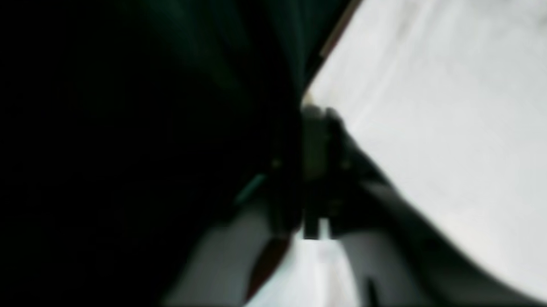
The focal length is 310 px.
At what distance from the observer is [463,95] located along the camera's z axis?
123mm

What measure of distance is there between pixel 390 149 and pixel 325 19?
0.196 feet

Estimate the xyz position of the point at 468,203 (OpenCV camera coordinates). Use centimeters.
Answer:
(8.6, 2.2, 12.9)

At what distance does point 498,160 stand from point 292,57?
98 mm

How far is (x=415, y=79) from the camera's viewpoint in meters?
0.12

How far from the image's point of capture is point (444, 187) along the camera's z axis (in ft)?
0.42

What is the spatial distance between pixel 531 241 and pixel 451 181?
0.154 feet

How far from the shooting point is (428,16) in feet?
0.40

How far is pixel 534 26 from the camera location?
4.58 inches

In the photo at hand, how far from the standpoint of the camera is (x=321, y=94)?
12.3 centimetres

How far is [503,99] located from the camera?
12.1cm

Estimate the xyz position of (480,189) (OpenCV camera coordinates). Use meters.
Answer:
(0.090, 0.016, 0.127)

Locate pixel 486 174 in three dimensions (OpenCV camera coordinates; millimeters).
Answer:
(92, 9, 126)

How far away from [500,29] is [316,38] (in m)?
0.08

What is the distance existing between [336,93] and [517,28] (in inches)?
3.20

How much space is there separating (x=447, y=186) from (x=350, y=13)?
8.4 cm

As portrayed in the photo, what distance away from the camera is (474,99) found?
4.82 inches

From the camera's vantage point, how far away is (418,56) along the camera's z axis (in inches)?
4.84
